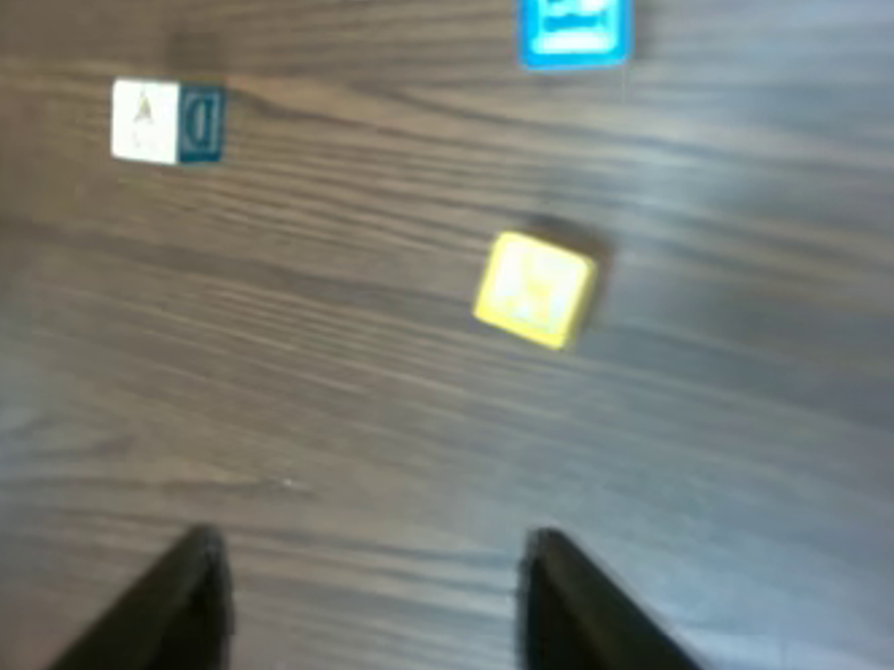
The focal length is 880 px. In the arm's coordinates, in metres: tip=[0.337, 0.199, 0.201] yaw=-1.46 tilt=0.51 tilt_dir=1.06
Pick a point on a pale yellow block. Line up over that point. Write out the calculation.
Pale yellow block: at (534, 294)
Going straight down, the gripper lands at: (640, 280)
Error right in the picture ≈ -0.027 m
Error up in the picture ≈ -0.002 m
Picture right, in the arm's axes = (cos(yaw), sin(yaw)) = (cos(-1.46), sin(-1.46)) = (0.111, -0.994)
Picture up, in the arm's axes = (-sin(yaw), cos(yaw)) = (0.994, 0.111)
Move = error right · picture right + error up · picture up = -0.027 · (0.111, -0.994) + (-0.002) · (0.994, 0.111) = (-0.005, 0.027) m
Goal = tip + move = (0.337, 0.199) + (-0.005, 0.027) = (0.332, 0.226) m
Length of the move = √((-0.005)² + 0.027²) = 0.027 m
Already lined up (within 0.02 m)? 0.027 ≥ 0.02, so no
